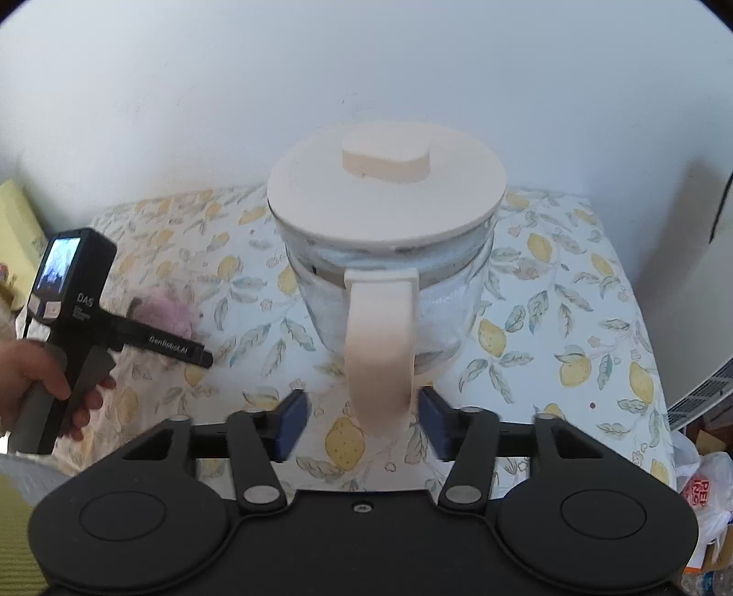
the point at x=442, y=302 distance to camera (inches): 7.9
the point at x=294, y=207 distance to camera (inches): 6.8
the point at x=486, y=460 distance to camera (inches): 2.7
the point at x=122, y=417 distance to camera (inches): 11.4
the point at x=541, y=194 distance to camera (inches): 16.8
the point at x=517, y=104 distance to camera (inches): 13.7
